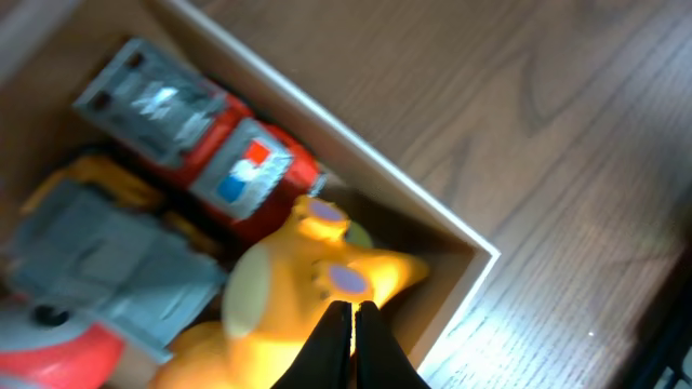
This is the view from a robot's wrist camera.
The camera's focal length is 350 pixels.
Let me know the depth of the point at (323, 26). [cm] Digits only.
24
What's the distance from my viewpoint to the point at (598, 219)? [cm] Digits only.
26
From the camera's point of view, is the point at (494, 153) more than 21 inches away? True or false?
false
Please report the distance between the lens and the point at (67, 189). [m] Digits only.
0.14
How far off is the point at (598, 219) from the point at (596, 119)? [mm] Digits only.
77
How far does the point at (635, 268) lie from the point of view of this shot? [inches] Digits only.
10
